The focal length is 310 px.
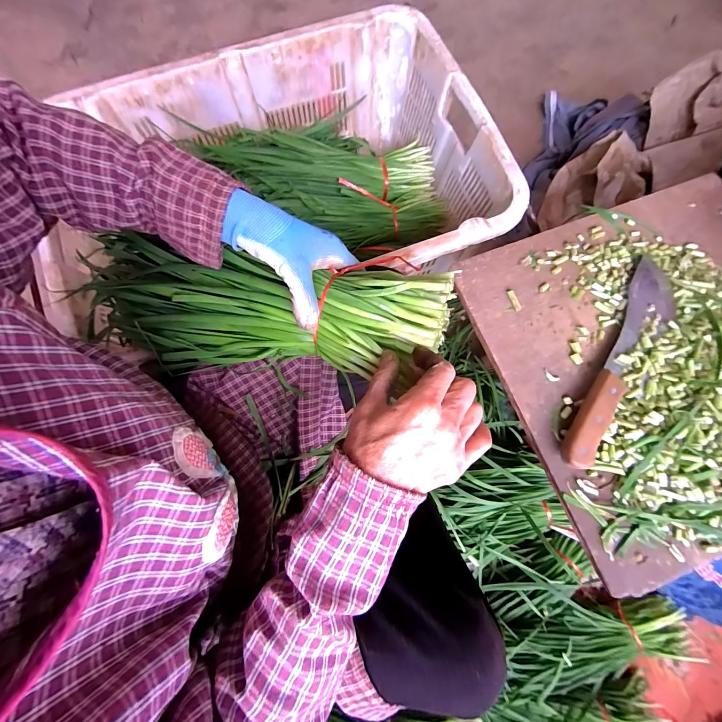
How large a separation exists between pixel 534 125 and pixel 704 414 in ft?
3.168

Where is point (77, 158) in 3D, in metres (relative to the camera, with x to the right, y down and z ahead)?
(-0.222, -0.159, 0.244)

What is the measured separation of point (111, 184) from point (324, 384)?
10.75 inches

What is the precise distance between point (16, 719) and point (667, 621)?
888 millimetres

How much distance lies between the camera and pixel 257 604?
229 millimetres

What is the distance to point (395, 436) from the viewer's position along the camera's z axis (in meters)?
0.209

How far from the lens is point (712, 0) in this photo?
102.8cm

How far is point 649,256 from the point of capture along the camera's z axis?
414 mm

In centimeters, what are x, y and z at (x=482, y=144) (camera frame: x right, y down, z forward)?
(19.6, -34.9, 50.4)

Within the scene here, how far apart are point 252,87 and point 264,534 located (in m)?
0.723

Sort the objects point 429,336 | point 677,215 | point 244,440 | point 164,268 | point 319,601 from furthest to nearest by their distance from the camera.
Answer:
1. point 677,215
2. point 244,440
3. point 164,268
4. point 429,336
5. point 319,601

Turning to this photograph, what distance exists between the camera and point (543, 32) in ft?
3.320

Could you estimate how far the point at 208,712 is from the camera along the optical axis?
0.195 metres

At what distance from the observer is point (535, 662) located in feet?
1.734

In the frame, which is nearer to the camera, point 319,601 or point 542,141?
point 319,601

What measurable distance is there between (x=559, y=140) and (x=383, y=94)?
57.0 centimetres

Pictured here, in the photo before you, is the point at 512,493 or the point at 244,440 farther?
the point at 512,493

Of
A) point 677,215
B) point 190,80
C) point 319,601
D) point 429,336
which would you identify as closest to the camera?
point 319,601

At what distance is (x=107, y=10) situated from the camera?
0.897 m

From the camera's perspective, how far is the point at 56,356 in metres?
0.188

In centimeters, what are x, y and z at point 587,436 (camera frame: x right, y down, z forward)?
(24.6, 8.2, 33.9)

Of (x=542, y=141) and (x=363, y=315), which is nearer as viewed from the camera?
(x=363, y=315)

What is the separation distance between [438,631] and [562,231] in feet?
1.632
